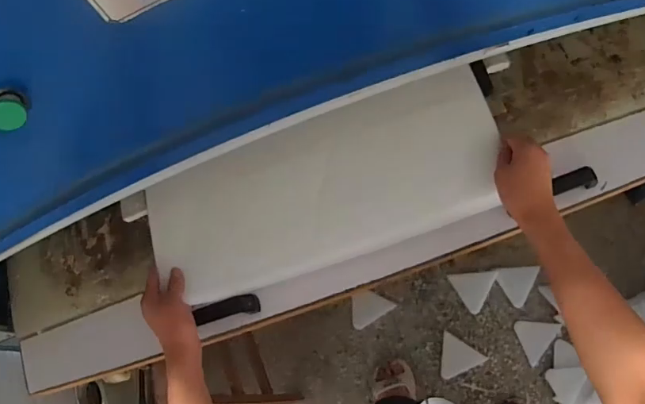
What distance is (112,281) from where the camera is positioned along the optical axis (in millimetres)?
752

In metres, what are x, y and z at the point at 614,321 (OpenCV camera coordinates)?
(0.289, 0.121, 0.415)

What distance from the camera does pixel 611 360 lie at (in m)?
0.40

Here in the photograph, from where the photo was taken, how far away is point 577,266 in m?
0.46

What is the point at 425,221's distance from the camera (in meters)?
0.64

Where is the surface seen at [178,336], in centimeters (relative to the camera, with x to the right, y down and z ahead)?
(-18.0, 16.0, 56.4)

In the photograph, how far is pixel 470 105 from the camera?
63.0 centimetres

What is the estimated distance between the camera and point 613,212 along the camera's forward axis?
1323mm

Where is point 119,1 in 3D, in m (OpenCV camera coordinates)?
(-0.155, -0.145, 0.317)

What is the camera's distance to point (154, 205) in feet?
2.27

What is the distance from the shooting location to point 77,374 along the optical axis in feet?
2.41

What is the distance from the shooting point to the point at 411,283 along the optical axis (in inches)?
60.70
